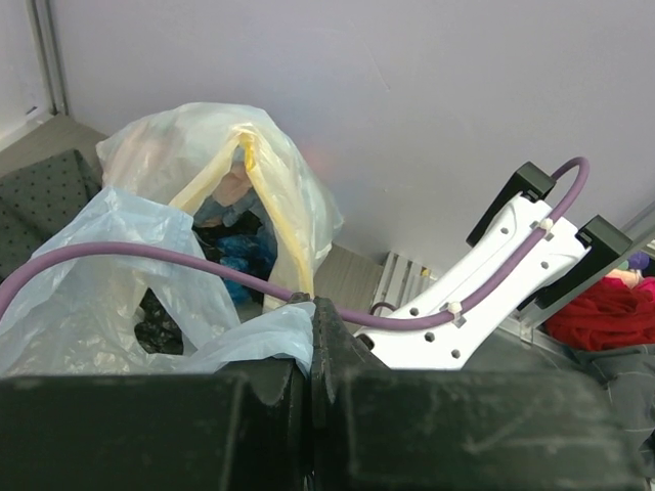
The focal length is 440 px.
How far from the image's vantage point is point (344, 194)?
32.13 inches

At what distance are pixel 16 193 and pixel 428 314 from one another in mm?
624

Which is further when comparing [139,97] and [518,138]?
[139,97]

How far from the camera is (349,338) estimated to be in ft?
0.33

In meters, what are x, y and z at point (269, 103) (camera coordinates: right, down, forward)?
(-0.096, -0.236, 0.734)

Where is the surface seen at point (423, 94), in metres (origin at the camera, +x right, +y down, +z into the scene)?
(0.139, -0.219, 0.645)

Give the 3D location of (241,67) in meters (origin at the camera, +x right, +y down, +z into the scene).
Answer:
(-0.139, -0.286, 0.706)

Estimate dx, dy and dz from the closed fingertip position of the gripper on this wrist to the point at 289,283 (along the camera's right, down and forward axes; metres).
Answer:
(-0.045, 0.032, 0.435)

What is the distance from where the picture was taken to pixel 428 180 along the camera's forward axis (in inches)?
29.09

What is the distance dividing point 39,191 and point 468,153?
64.0 centimetres

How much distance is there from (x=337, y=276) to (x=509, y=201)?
486mm

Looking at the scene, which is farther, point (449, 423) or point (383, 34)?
point (383, 34)

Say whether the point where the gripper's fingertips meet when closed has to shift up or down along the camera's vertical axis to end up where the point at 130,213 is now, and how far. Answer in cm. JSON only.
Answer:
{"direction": "up", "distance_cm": 3.9}

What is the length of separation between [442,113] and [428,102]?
0.03m

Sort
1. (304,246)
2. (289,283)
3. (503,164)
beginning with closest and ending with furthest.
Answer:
(304,246) < (289,283) < (503,164)

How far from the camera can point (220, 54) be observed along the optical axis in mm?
702

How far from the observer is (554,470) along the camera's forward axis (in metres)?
0.03

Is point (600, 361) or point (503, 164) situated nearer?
point (503, 164)

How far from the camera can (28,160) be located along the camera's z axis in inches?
30.45

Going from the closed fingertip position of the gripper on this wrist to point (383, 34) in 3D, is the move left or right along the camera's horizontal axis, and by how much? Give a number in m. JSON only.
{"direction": "right", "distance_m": 0.082}

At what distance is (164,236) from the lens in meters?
0.28

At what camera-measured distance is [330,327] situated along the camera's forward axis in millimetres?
108

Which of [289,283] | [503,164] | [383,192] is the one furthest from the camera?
[383,192]

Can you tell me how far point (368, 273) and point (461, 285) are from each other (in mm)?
546

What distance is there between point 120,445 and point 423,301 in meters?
0.26

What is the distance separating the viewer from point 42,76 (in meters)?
0.82

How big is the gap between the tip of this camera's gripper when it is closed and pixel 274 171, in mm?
358
